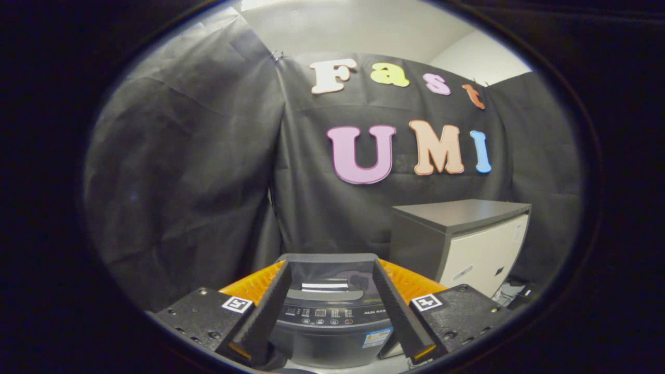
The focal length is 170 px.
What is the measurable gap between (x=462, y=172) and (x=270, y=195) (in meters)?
0.957

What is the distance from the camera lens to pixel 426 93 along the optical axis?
2.279 feet

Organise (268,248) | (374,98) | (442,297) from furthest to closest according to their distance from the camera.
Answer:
(374,98) > (268,248) > (442,297)

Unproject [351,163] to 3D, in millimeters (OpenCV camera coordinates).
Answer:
(63, -151, 735)

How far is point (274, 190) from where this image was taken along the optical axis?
703 millimetres

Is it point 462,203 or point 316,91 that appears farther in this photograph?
point 316,91

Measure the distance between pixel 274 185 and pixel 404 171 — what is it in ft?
1.893

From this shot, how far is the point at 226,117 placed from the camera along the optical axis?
39.0cm

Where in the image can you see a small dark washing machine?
(332, 337)

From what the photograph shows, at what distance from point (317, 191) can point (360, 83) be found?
680 millimetres

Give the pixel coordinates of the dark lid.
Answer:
(332, 278)

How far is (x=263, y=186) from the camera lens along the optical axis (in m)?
0.614

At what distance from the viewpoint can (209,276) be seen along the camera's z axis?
29.4 centimetres

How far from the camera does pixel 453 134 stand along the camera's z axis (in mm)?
689

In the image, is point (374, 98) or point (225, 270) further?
point (374, 98)

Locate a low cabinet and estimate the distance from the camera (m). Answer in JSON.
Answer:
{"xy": [467, 244], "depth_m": 0.235}

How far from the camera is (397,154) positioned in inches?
27.89

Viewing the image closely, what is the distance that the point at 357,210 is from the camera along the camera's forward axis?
750 mm

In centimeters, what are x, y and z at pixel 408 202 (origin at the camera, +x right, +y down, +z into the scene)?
(33.0, 4.8, 74.3)

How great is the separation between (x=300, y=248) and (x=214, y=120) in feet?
2.234
